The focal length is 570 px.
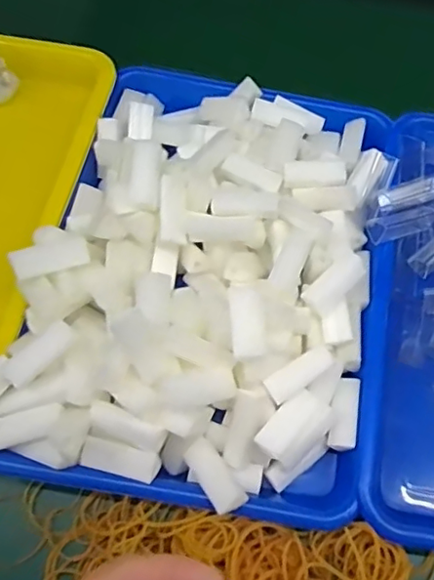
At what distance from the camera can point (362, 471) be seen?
0.34 m

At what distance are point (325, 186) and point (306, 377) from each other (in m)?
0.15

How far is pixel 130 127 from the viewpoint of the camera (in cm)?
44.2

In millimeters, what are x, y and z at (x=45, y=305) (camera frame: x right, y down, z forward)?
(-107, 10, 373)

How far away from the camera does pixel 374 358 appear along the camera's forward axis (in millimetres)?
377

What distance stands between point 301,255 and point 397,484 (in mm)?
173

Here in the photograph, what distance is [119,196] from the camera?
0.39 m

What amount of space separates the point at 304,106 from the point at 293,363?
234 mm

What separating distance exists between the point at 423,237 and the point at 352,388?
0.439ft

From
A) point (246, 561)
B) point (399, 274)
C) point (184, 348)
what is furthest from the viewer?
point (399, 274)

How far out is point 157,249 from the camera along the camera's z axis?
0.40m

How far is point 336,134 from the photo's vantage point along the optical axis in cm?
47.4

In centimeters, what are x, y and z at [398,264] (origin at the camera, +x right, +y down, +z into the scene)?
(13.4, -1.9, 41.0)

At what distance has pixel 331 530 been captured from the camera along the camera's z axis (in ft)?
1.12

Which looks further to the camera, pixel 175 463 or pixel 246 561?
pixel 175 463

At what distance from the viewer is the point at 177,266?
403mm

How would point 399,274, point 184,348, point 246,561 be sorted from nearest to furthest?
point 246,561 < point 184,348 < point 399,274

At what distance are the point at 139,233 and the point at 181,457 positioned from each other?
14.5 centimetres

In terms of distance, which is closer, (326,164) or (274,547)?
(274,547)

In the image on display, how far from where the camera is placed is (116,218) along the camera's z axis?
386mm

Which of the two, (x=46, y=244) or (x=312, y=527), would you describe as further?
(x=46, y=244)

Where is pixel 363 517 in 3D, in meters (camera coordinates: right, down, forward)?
(0.088, 0.137, 0.334)

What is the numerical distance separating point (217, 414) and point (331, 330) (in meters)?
0.09
